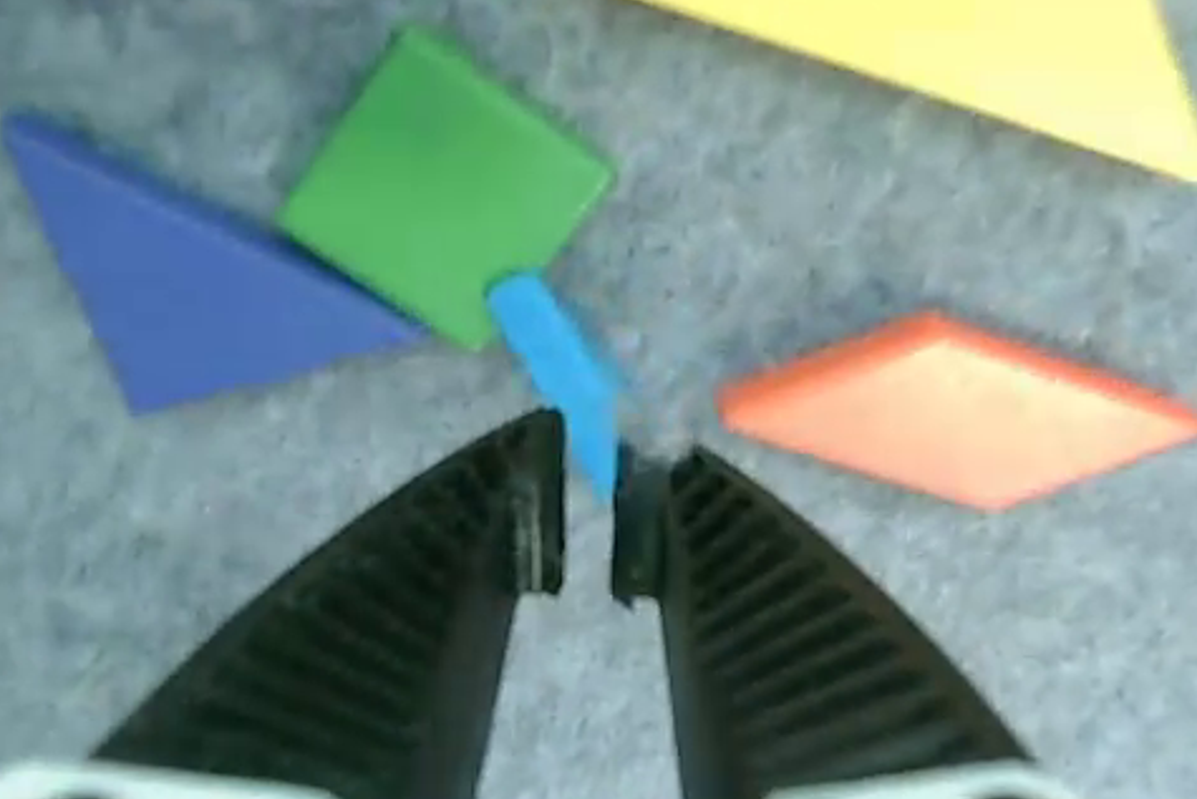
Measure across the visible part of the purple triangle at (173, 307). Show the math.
Physical size ≈ 3.3 cm
Edges: (128, 400), (222, 210)
Apparent size = √((222 - 128)² + (400 - 210)²) = 212 px
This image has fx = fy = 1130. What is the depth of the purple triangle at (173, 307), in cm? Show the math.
Depth = focal length · physical size / apparent size = 1130 · 3.3 / 212 = 17.6 cm
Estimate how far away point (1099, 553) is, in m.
0.191
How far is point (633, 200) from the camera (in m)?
0.171
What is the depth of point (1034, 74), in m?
0.155
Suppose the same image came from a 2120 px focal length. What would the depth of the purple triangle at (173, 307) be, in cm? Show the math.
Depth = focal length · physical size / apparent size = 2120 · 3.3 / 212 = 33.0 cm
